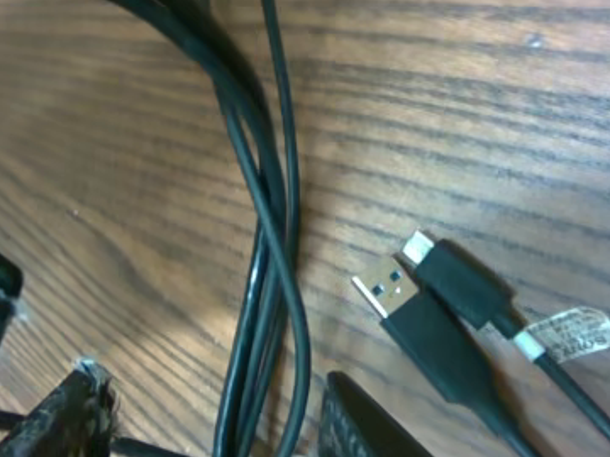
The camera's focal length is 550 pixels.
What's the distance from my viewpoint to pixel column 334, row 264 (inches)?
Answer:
6.4 inches
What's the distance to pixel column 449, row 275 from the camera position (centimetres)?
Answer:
14.6 centimetres
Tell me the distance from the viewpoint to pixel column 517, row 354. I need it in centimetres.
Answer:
14.2 centimetres
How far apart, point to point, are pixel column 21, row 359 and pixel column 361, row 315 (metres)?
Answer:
0.141 metres
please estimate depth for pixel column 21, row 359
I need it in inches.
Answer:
8.2 inches
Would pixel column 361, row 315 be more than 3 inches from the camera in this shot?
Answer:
yes
